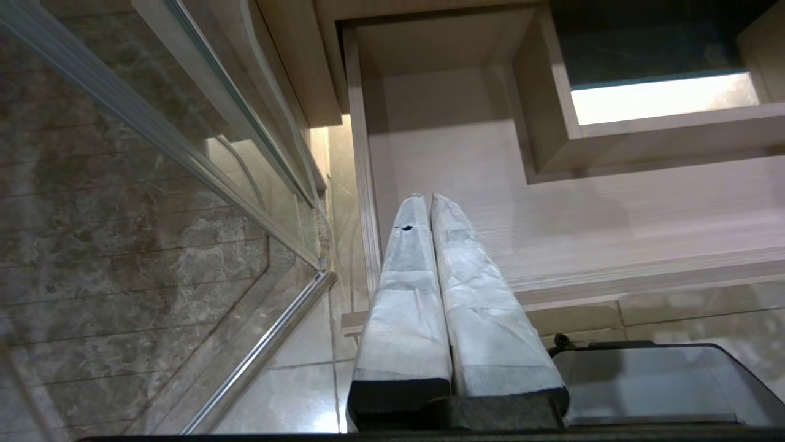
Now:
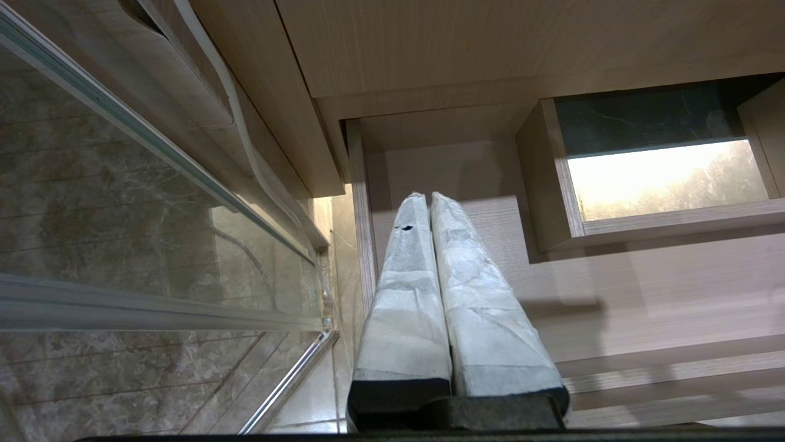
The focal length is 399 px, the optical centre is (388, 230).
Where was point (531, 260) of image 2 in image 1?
[529, 181]
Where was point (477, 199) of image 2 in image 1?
[474, 124]
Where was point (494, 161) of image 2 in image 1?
[491, 87]
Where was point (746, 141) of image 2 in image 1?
[745, 74]
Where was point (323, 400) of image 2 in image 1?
[319, 342]
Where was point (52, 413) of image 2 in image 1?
[45, 354]
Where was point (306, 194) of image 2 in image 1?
[303, 123]
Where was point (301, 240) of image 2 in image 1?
[297, 170]
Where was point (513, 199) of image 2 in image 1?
[510, 122]
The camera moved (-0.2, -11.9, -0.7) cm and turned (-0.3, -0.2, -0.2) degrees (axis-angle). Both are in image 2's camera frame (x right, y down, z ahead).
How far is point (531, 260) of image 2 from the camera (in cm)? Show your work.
In image 1: (529, 181)
Lens distortion: small
Without the rotation = (529, 181) rotated by (0.3, 0.2, 0.2) degrees = (531, 179)
Parallax in y = 179 - 260 = -81 px
Pixels from centre = 179 - 230 = -51 px
Depth = (focal length · move down - pixels from centre · move ahead) / parallax = (399 · (-11.9) - (-51) · (-0.7)) / (-81) = (-4748.1 - 35.7) / (-81) = -4783.8 / (-81) = 59.1 cm
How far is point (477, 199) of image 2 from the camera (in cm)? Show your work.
In image 1: (474, 124)
Lens distortion: small
Without the rotation = (474, 124) rotated by (0.3, 0.2, 0.2) degrees = (476, 122)
Parallax in y = 122 - 199 = -77 px
Pixels from centre = 122 - 230 = -108 px
Depth = (focal length · move down - pixels from centre · move ahead) / parallax = (399 · (-11.9) - (-108) · (-0.7)) / (-77) = (-4748.1 - 75.6) / (-77) = -4823.7 / (-77) = 62.6 cm
